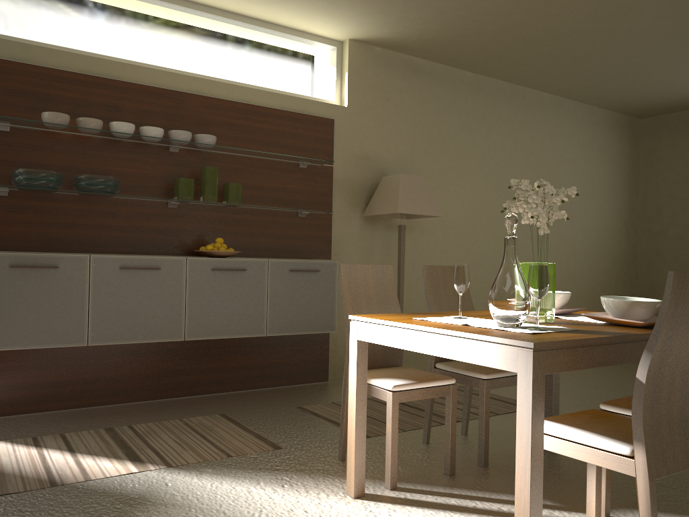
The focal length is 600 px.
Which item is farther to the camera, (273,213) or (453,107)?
(453,107)

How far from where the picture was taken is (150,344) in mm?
4269

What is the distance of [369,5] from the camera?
4.56 metres

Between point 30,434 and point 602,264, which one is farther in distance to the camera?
point 602,264

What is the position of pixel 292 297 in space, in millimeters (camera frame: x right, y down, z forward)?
(-395, 293, 4516)

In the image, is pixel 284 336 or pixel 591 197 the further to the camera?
pixel 591 197

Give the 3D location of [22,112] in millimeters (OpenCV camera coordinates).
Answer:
(-2058, -936, 3814)

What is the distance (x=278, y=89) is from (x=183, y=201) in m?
1.43

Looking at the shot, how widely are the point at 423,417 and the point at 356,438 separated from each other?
1507 mm

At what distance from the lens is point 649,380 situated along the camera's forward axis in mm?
1799

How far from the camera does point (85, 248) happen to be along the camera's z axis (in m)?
4.03

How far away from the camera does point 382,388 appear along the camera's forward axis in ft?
9.12

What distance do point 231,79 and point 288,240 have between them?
1.36 meters

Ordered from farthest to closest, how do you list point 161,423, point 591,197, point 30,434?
point 591,197 → point 161,423 → point 30,434

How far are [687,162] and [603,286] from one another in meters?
1.83

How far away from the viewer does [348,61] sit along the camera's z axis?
5.25m

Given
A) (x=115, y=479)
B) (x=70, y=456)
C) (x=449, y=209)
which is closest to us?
(x=115, y=479)

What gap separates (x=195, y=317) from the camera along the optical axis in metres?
4.10

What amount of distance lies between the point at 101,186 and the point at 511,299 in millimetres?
2772

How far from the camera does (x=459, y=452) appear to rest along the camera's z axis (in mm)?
3266

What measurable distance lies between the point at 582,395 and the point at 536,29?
3023mm

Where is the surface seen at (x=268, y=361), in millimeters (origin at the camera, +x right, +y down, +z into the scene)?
(-608, 830, 4793)

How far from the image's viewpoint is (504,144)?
20.9ft
